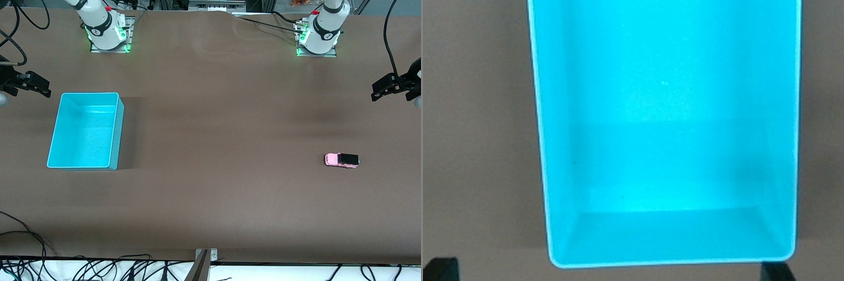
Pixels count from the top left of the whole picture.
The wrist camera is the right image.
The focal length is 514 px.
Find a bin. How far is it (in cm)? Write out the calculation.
Location: (544, 110)
Edge pixels: (535, 99), (798, 90)
Apparent size = sqrt((798 - 535)**2 + (99 - 90)**2) = 263 px
True size ~ 23.6 cm
Distance from the camera = focal length * true size / apparent size = 514 * 23.6 / 263 = 46.1 cm
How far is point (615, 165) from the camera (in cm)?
58.1
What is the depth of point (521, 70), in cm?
56.3
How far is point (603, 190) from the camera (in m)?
0.586
